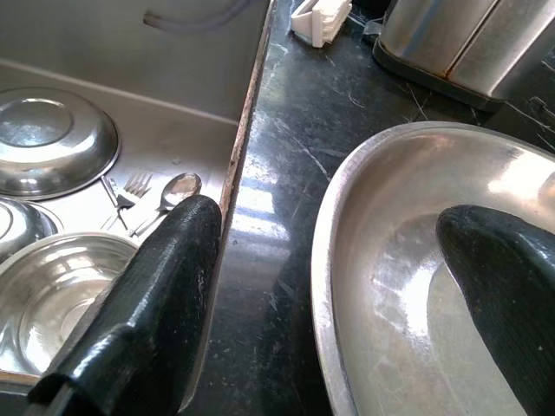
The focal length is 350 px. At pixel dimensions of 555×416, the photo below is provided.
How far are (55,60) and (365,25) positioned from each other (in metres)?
0.431

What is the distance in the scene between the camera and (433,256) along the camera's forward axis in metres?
0.150

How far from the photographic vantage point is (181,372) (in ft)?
0.214

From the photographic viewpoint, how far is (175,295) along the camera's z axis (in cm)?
6.2

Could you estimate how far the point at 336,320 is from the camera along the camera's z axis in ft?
0.295

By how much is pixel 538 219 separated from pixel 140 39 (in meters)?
0.469

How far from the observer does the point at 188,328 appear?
67 mm

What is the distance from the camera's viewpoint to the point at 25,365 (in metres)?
0.292

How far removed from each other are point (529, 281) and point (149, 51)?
500 mm

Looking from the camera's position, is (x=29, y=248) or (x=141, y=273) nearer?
(x=141, y=273)

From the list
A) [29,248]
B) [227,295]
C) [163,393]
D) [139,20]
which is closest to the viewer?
[163,393]

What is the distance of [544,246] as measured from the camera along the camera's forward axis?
0.069m

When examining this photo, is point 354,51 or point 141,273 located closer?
point 141,273

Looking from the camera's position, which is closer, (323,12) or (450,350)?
(450,350)

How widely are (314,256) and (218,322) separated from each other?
0.042m

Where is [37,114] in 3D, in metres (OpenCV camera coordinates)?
(-0.297, -0.112, 0.423)

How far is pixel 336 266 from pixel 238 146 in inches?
3.80

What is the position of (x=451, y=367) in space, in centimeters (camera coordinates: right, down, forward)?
(6.1, 5.7, 12.3)

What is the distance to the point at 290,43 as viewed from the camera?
0.830 feet

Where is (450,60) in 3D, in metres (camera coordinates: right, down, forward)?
(0.123, -0.105, 0.248)

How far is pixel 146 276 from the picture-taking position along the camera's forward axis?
0.201ft

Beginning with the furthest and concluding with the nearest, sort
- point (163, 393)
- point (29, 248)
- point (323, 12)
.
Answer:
point (29, 248) > point (323, 12) > point (163, 393)

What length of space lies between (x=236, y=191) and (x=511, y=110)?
25.5 centimetres
